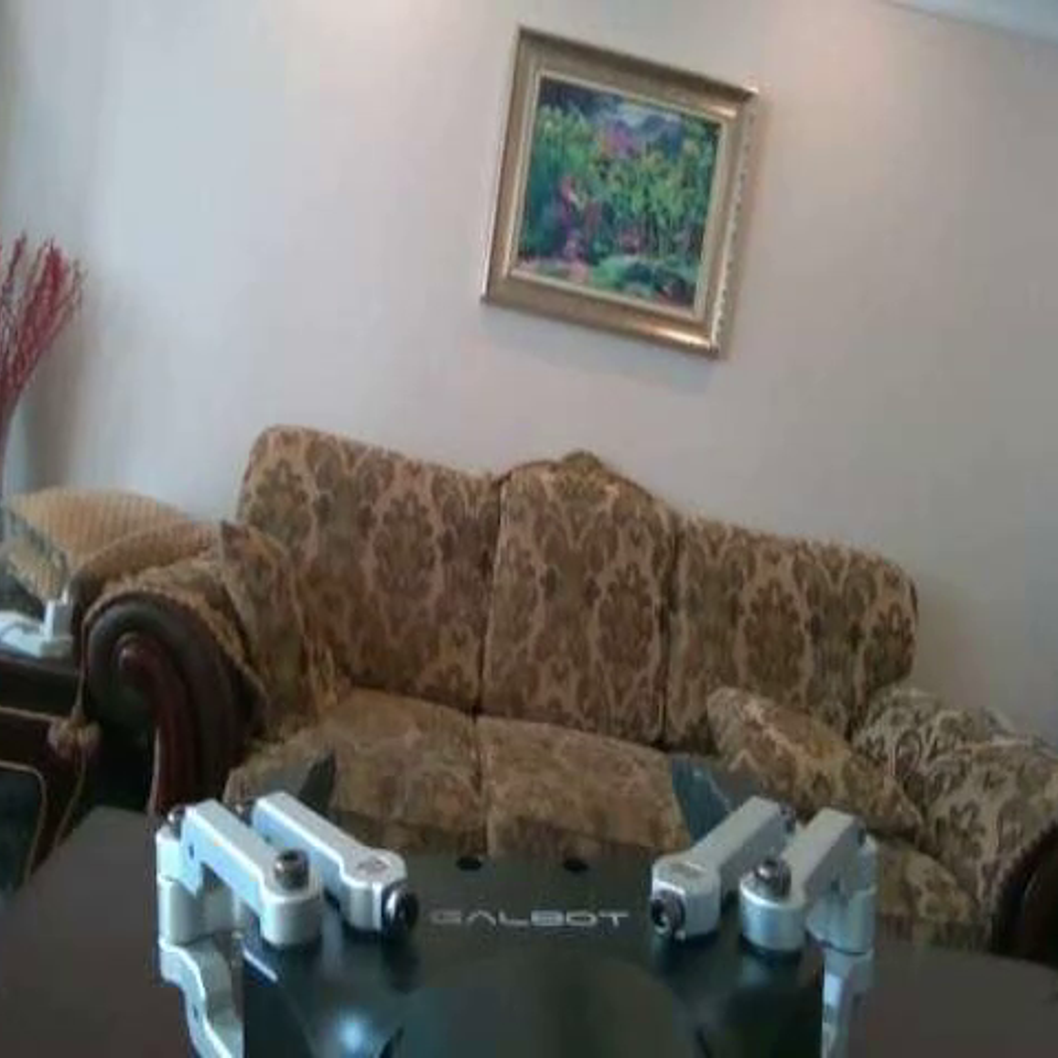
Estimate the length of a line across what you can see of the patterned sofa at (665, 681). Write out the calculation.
True size ≈ 207.7 cm
Edges: (112, 586), (1040, 746)
Size in the image = √((1040 − 112)² + (746 − 586)²) = 942 px
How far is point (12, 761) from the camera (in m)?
1.484
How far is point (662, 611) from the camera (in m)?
2.061
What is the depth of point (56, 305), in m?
2.191
